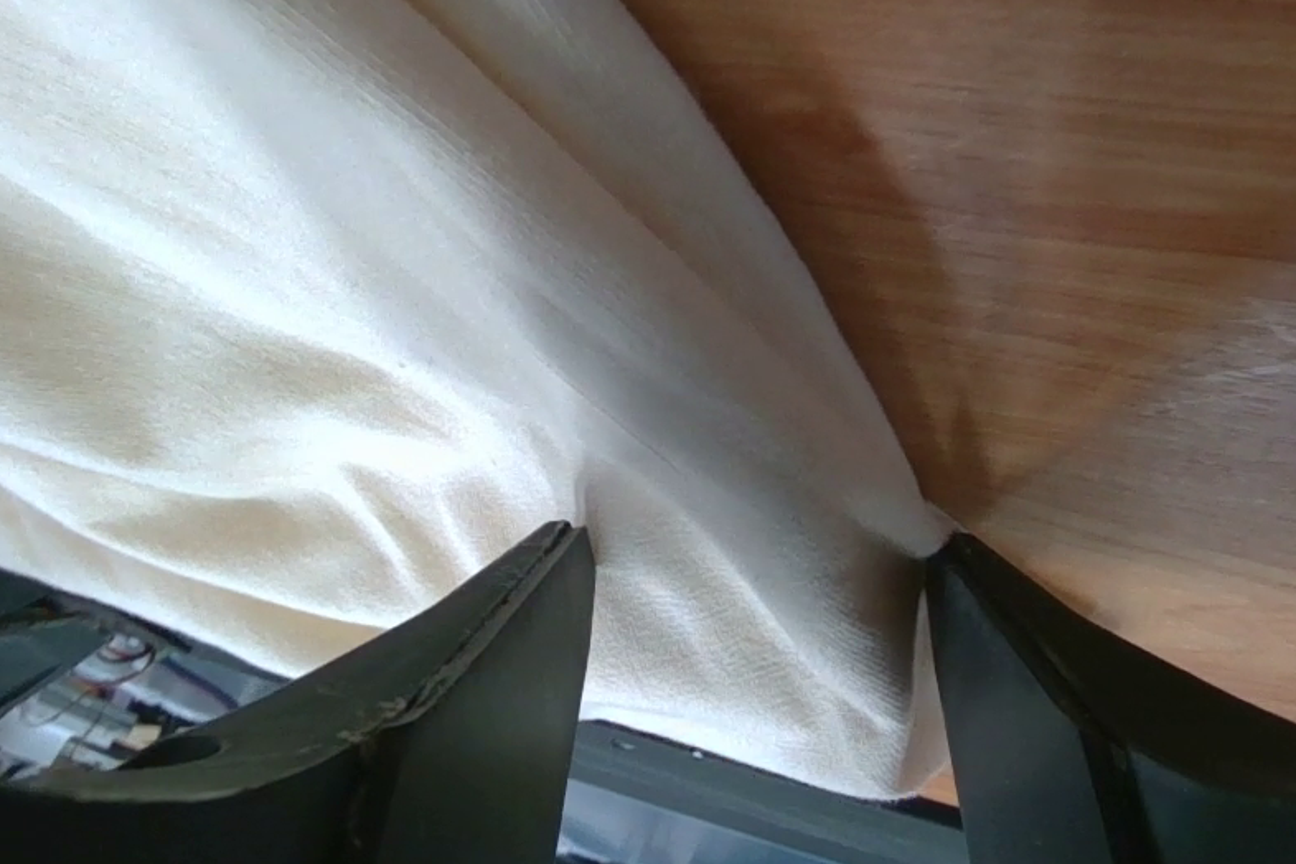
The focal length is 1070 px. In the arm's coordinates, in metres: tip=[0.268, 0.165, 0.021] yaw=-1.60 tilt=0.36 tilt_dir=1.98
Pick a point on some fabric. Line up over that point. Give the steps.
Fabric: pixel (266, 276)
Going straight down, the gripper lands at: (756, 541)
Offset right in the image ≈ -0.059 m
Offset up in the image ≈ 0.040 m
Image right, in the arm's axes = (cos(yaw), sin(yaw)) = (cos(-1.60), sin(-1.60)) = (-0.029, -1.000)
Image up, in the arm's axes = (-sin(yaw), cos(yaw)) = (1.000, -0.029)
Move = offset right × image right + offset up × image up = -0.059 × (-0.029, -1.000) + 0.040 × (1.000, -0.029) = (0.042, 0.058) m
New position = tip + move = (0.268, 0.165) + (0.042, 0.058) = (0.310, 0.223) m
Distance to move = √(0.042² + 0.058²) = 0.072 m
Lined up to begin with (within 0.02 m)? 0.072 ≥ 0.02, so no
